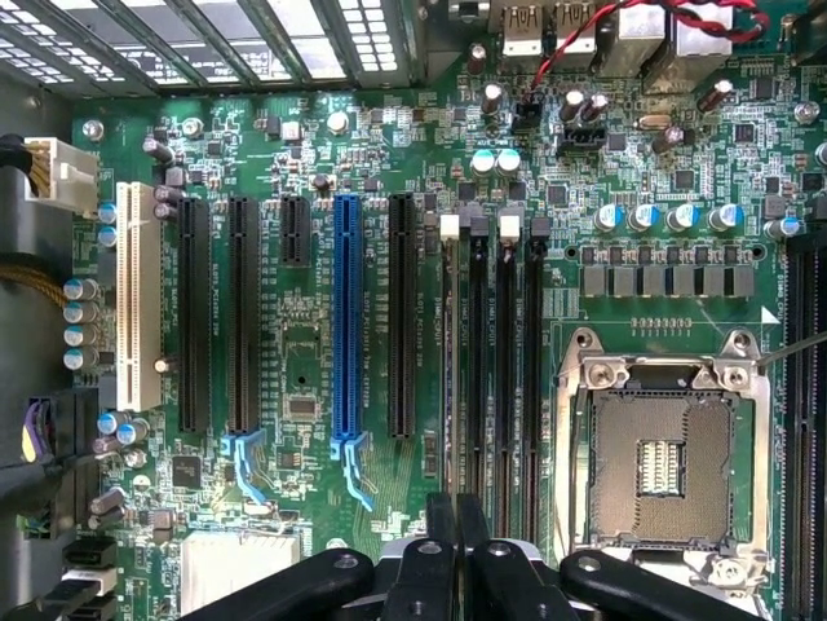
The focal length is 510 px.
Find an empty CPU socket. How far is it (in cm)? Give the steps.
Position in the image: (660, 459)
Edge pixels: (660, 544), (664, 390)
Size in pixels = √((664 − 660)² + (544 − 390)²) = 154 px
Physical size ≈ 5.7 cm
Distance = focal length × physical size / size in pixels = 510 × 5.7 / 154 = 18.9 cm
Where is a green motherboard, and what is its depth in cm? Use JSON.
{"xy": [310, 349], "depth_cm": 19.9}
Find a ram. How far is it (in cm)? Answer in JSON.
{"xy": [449, 375], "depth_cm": 19.1}
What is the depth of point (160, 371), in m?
0.192
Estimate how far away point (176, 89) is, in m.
0.199
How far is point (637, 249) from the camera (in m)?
0.187
